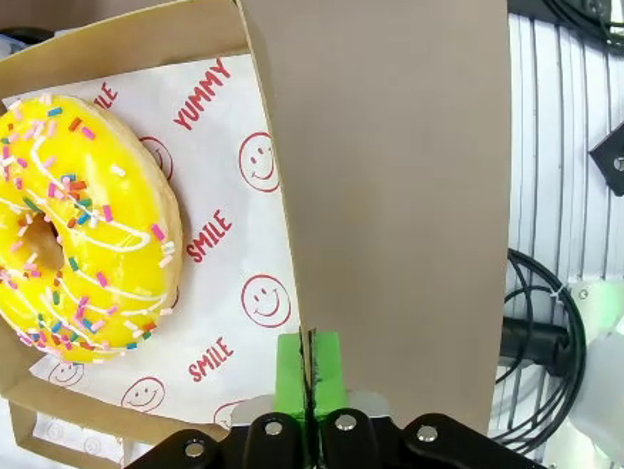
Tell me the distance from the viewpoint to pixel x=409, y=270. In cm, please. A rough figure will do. About 39 centimeters.
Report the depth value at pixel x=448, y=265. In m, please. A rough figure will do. About 0.39 meters.
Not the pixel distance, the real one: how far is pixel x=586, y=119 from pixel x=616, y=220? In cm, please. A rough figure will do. About 12 centimeters.
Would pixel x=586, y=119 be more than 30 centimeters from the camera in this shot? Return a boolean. True
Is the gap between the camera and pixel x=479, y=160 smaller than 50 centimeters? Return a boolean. True
